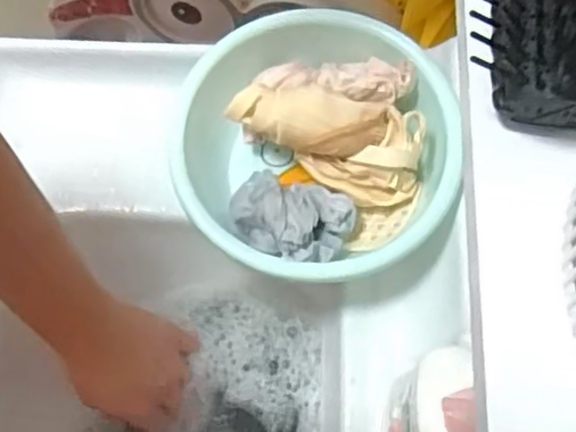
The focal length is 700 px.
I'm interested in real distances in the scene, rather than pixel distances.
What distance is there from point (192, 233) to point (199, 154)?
0.235 feet

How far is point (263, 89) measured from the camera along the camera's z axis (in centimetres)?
57.4

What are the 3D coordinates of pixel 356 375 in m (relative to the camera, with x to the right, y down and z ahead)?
(0.055, 0.128, 0.569)

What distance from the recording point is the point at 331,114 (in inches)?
21.71

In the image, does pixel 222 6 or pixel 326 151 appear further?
pixel 222 6

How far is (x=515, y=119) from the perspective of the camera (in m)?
0.24

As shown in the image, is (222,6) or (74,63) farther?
(222,6)

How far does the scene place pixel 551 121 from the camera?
0.23 metres

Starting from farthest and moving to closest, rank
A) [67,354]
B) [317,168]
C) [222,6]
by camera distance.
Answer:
[222,6] > [317,168] > [67,354]

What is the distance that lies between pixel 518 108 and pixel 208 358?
458mm

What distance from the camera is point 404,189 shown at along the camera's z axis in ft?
1.92

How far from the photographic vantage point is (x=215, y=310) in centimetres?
64.4

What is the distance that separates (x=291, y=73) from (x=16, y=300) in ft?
0.93

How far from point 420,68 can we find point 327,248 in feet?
0.54

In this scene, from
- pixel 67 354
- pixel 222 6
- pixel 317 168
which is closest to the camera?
pixel 67 354

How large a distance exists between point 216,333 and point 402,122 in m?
0.25

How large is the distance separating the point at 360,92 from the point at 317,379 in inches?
9.87

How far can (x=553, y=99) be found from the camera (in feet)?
0.73

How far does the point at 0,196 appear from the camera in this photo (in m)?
0.45

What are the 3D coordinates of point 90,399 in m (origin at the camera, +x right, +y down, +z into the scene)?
(-0.163, 0.152, 0.581)

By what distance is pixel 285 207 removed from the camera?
559 mm

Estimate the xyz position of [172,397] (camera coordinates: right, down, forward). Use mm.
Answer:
(-102, 160, 623)
